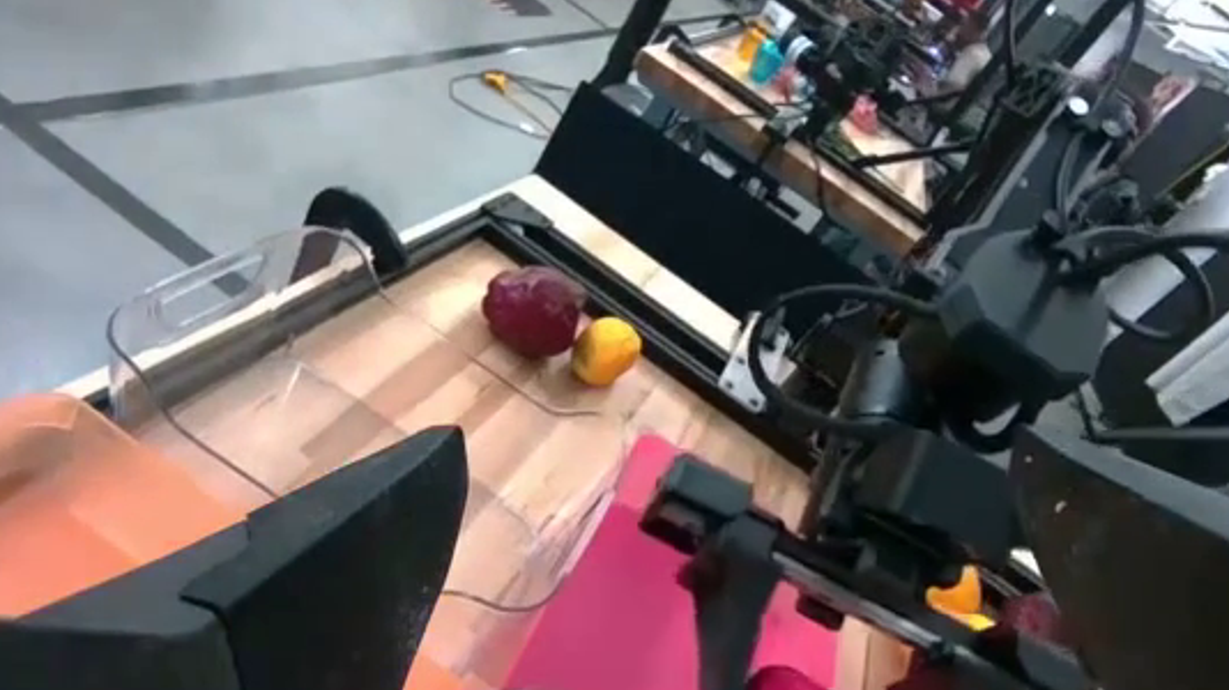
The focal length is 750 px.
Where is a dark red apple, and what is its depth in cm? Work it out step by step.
Pixel: (532, 302)
Opposite edges: (486, 295), (576, 325)
Apparent size = √((576 − 486)² + (325 − 295)²) = 95 px
Physical size ≈ 8.0 cm
Distance from the camera = focal length × physical size / apparent size = 750 × 8.0 / 95 = 63.2 cm
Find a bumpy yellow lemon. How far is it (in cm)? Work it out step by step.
Pixel: (606, 350)
Opposite edges: (577, 377), (629, 325)
Apparent size = √((629 − 577)² + (377 − 325)²) = 74 px
Physical size ≈ 6.5 cm
Distance from the camera = focal length × physical size / apparent size = 750 × 6.5 / 74 = 65.9 cm
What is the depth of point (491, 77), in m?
3.28
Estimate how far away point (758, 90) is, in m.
1.89
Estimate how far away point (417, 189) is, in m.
2.36
